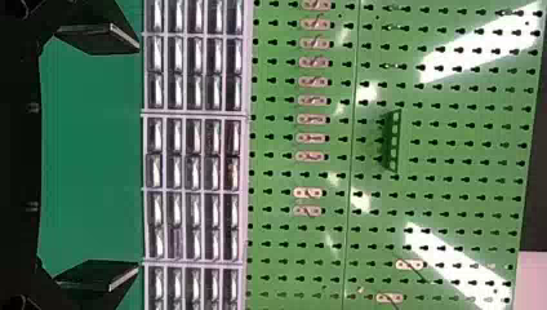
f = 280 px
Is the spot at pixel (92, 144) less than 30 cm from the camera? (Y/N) N
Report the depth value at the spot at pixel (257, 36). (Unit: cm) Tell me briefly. The spot at pixel (257, 36) sits 73.4 cm from the camera.
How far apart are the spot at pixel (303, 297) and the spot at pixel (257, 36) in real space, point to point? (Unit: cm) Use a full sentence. The direct distance between the spot at pixel (303, 297) and the spot at pixel (257, 36) works out to 73.2 cm.
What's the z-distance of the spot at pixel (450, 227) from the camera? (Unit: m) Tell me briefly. The spot at pixel (450, 227) sits 0.774 m from the camera.
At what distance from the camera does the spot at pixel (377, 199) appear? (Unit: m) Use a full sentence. Looking through the camera, the spot at pixel (377, 199) is about 0.767 m away.
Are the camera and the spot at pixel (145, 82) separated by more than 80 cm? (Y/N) N
